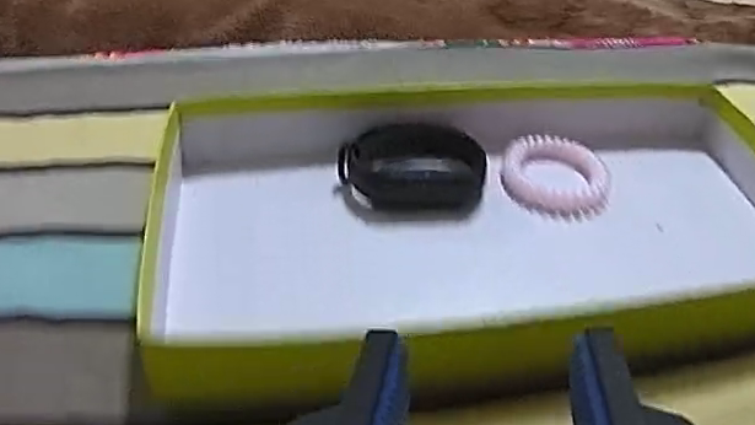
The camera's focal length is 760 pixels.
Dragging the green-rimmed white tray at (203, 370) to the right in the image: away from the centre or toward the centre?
toward the centre
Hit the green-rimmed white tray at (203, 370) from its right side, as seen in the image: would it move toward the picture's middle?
no
